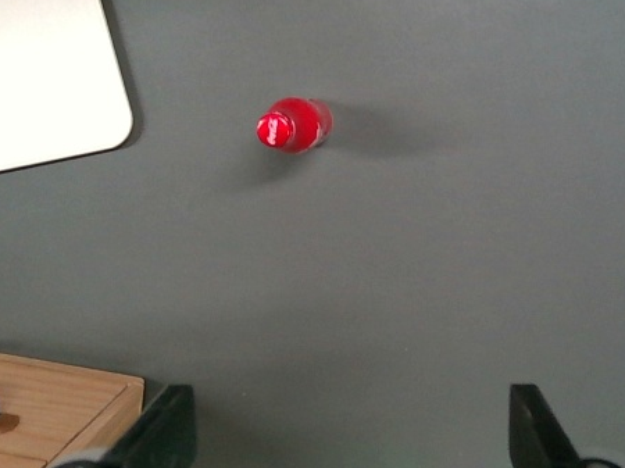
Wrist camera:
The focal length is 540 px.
how far forward must the claw go to be level with the red bottle at 295,127 around 302 mm
Give me the in-plane correction for aiming the gripper at the red bottle at 295,127. left 62 mm; up 85 mm
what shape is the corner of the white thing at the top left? rounded
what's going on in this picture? a small red bottle sits on a gray surface, with part of a white flat object at the top left, part of a wooden item at the bottom left, and two dark gripper fingers at the bottom edge.
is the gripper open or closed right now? it's open
